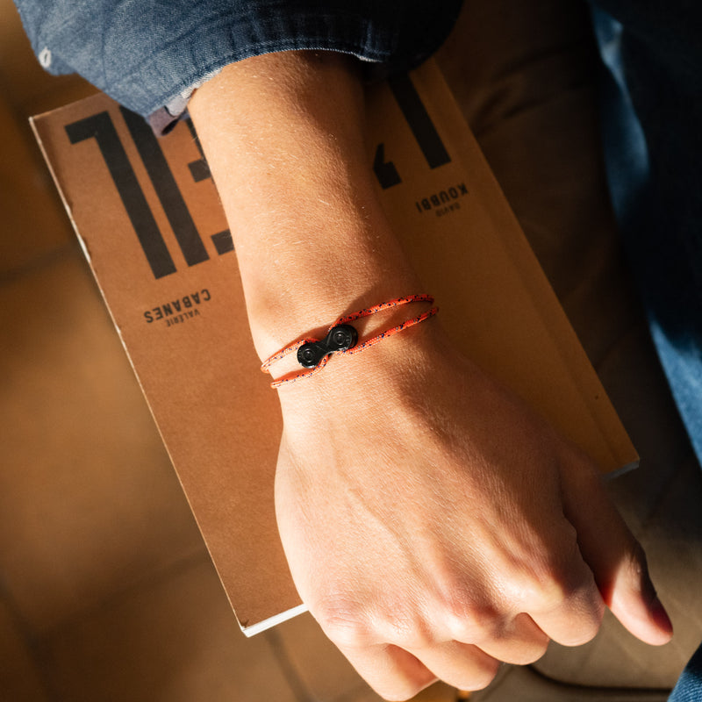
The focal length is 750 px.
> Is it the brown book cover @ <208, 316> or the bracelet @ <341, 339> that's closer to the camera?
bracelet
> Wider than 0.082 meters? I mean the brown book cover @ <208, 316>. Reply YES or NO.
YES.
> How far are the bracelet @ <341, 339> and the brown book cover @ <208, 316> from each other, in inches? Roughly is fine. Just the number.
3
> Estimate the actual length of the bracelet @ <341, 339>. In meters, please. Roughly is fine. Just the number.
0.06
